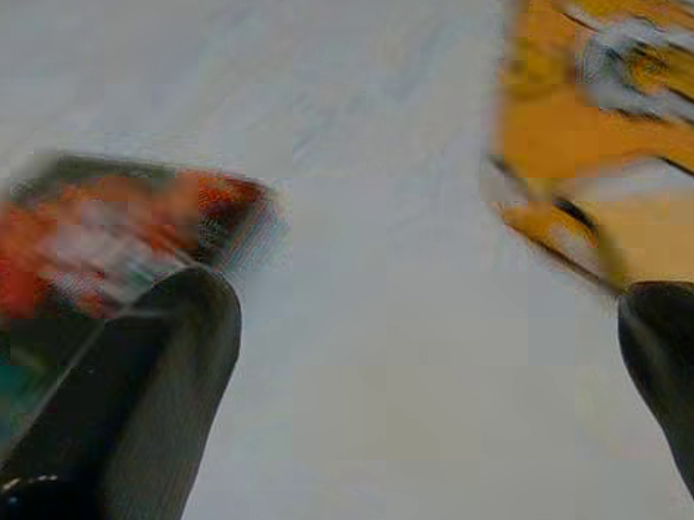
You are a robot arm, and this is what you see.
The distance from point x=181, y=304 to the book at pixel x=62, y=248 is 23.4 cm.
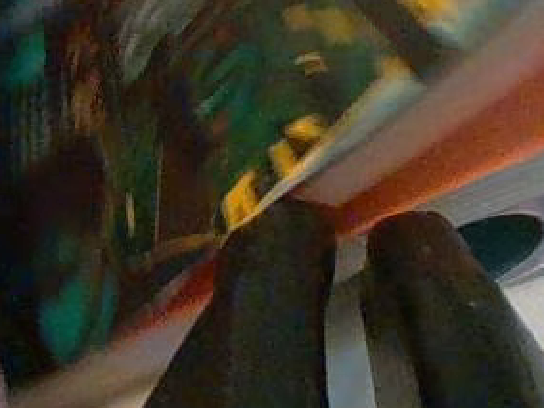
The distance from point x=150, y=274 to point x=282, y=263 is 3.7 cm.
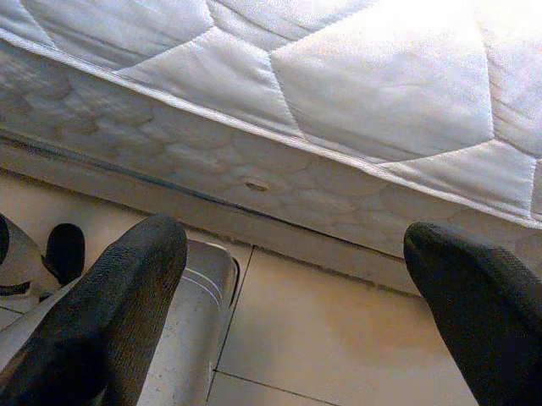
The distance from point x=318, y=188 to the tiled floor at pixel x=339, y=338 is 45.2 cm.
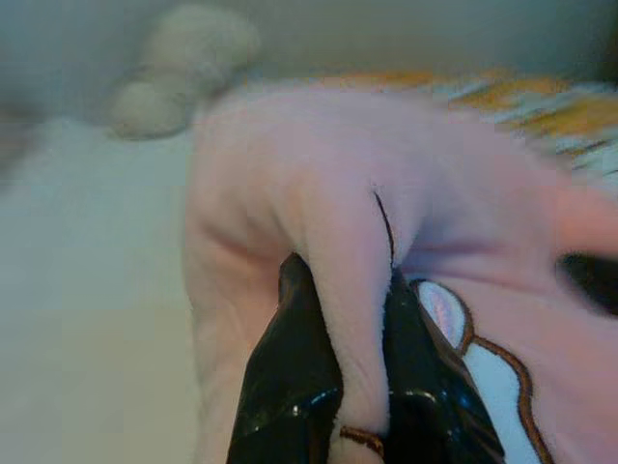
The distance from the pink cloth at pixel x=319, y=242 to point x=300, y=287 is 0.8 cm.
